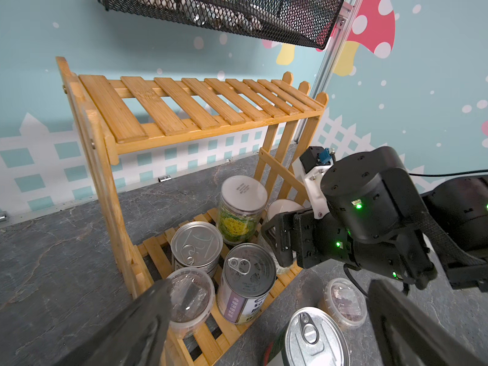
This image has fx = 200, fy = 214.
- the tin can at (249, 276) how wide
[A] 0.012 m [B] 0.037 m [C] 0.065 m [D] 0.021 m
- C
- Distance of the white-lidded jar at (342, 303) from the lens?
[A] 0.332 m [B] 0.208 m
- A
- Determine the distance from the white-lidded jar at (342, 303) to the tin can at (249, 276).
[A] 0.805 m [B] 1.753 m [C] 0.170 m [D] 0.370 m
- C
